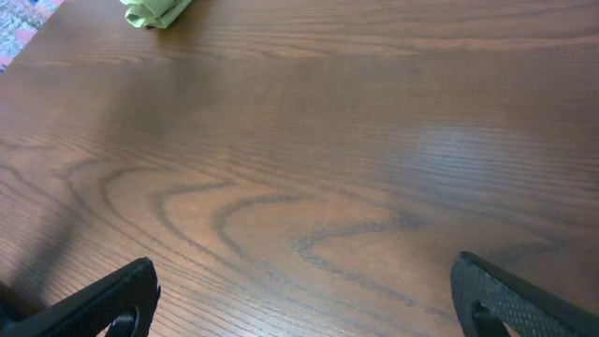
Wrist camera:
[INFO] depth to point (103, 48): 58.6 cm
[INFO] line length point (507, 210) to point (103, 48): 69.7 cm
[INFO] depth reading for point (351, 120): 31.0 cm
